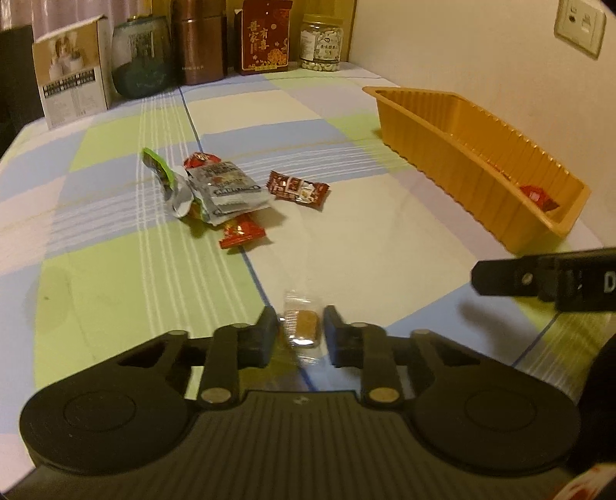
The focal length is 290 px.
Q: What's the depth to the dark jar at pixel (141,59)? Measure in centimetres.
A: Around 38.2 centimetres.
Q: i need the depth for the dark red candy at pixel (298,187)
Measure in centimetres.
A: Around 23.8 centimetres.
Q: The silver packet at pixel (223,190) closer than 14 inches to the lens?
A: Yes.
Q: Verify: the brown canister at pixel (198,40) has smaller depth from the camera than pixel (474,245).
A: No.
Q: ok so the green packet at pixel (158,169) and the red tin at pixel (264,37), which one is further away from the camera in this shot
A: The red tin.
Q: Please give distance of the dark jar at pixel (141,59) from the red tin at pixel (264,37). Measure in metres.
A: Around 0.247 metres.
